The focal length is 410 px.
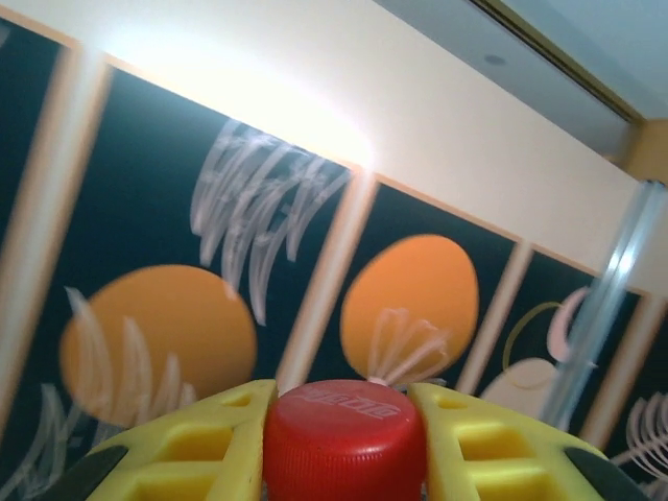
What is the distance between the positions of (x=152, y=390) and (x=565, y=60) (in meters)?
1.880

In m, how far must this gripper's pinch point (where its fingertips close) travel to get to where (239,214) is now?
0.449

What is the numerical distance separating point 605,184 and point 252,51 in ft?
2.282

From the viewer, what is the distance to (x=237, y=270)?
53.5 centimetres

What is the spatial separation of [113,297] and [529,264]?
675 mm

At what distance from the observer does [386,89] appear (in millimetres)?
558

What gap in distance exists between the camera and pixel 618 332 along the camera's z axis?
80.8 cm

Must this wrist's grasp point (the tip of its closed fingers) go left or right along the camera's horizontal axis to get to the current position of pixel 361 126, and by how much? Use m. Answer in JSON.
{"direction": "right", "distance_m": 0.039}

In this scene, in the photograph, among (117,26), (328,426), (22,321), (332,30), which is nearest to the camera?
(328,426)

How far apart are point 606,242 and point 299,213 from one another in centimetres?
66.0

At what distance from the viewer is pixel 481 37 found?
1.503m

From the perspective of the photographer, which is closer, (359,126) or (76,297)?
(76,297)

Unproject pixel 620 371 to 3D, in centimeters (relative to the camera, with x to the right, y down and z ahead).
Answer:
(55.6, 22.8, 78.8)

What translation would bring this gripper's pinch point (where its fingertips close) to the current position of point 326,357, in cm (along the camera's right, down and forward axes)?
(-1.0, 12.4, 53.0)

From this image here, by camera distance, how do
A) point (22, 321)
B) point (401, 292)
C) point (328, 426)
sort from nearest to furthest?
point (328, 426) → point (22, 321) → point (401, 292)

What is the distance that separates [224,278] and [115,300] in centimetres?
12.9

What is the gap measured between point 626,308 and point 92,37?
0.971 meters

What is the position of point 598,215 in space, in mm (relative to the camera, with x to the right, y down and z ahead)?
(518, -73, 796)

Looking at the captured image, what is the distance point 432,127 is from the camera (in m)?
0.601

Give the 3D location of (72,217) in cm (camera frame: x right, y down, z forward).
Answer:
(-28.3, -3.9, 44.7)

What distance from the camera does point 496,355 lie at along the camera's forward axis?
30.55 inches

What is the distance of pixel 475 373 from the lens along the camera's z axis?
0.764 meters

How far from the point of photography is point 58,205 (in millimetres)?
439

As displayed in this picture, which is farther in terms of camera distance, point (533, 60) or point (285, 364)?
point (533, 60)

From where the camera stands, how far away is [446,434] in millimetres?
70

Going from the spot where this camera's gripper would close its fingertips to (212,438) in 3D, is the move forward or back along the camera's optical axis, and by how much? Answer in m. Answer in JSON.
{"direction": "back", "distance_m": 0.025}

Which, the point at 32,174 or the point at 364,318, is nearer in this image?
the point at 32,174
